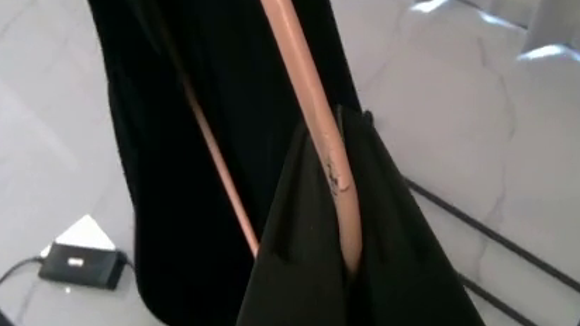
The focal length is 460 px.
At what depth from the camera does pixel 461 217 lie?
1.157 m

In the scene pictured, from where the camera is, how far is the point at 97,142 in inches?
56.24

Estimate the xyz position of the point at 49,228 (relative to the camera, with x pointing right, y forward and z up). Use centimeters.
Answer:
(-67.4, 129.1, -18.3)

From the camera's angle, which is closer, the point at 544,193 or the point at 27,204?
the point at 544,193

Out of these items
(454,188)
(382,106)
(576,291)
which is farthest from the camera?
(382,106)

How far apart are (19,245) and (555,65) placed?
1.646 meters

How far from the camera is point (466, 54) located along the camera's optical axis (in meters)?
1.423

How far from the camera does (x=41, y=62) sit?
1.637 meters

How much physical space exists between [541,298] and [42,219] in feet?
4.297

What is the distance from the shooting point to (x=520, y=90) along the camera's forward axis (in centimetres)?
133.0

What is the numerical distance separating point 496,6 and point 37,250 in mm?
1561

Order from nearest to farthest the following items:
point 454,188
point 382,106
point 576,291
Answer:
point 576,291
point 454,188
point 382,106

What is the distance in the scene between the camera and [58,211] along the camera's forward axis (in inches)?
51.84

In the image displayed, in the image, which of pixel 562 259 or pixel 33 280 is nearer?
pixel 562 259

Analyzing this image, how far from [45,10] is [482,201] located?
174.6 centimetres

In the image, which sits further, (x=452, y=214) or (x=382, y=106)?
(x=382, y=106)

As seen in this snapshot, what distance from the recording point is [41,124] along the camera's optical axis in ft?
4.885

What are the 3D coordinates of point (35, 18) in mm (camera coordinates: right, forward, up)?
(-1007, 1767, 572)

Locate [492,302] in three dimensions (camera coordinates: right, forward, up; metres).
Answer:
(0.459, 1.050, -0.317)

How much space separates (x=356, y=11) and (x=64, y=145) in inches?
42.31

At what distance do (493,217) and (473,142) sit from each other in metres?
0.225

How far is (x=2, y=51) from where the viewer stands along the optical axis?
169.0cm

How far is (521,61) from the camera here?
138.0 centimetres
